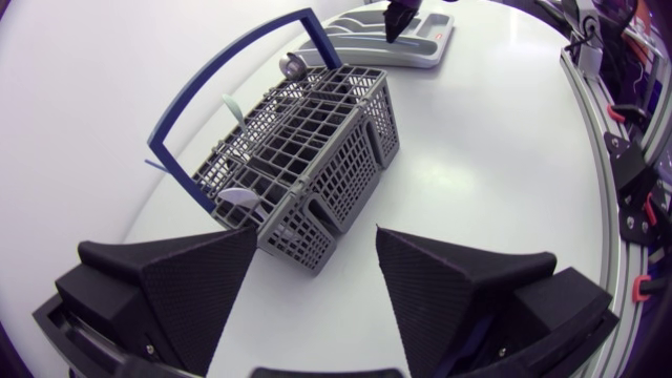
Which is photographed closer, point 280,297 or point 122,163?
point 280,297

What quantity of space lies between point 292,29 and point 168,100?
564 millimetres

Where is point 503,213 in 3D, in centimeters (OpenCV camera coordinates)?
(19.9, 4.8, 21.0)

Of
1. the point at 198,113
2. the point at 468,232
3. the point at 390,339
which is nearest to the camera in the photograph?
the point at 390,339

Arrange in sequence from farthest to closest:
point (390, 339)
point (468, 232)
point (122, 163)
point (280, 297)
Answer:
1. point (122, 163)
2. point (280, 297)
3. point (468, 232)
4. point (390, 339)

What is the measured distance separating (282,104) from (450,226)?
0.232 metres

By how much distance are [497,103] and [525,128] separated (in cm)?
6.7

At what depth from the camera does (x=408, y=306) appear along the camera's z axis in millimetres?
68

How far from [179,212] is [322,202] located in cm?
36.8

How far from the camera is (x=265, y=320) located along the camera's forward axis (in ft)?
0.772

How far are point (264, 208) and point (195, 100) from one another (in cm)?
57.1

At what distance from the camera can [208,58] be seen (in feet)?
1.926

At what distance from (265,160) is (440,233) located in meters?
0.198

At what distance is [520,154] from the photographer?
0.783ft

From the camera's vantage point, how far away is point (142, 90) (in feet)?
1.477

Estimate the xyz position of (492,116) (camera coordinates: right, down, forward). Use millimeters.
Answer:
(253, -84, 290)

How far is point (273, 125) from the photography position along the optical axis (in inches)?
9.58

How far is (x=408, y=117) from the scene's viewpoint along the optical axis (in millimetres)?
349

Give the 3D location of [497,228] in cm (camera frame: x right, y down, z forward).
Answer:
(18.6, 6.2, 20.5)

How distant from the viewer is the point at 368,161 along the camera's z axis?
26.2cm

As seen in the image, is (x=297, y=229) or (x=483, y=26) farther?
(x=483, y=26)

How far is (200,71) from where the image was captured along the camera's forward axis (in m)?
0.159

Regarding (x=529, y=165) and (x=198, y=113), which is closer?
(x=529, y=165)
